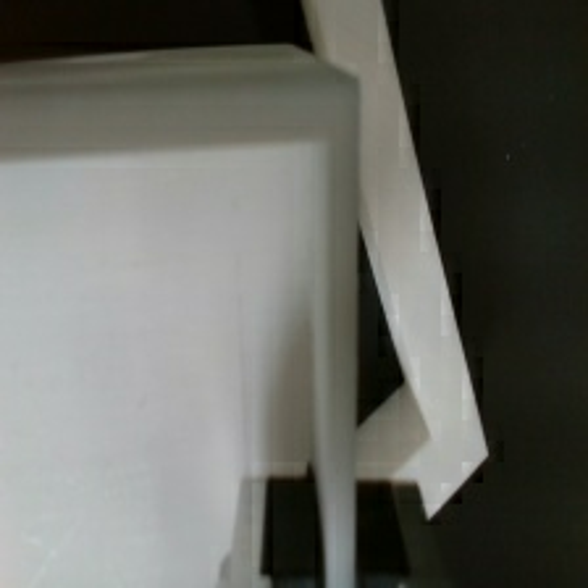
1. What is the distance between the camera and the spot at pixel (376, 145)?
163 mm
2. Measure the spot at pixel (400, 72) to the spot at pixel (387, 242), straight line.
40 mm
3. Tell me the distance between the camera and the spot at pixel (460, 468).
190 mm
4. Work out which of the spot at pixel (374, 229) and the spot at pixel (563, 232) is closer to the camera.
the spot at pixel (374, 229)
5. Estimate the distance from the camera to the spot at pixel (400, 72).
171 mm
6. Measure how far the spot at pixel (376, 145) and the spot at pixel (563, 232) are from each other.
100 mm
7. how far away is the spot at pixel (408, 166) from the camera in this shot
165 mm
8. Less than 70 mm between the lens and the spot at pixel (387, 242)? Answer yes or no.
no
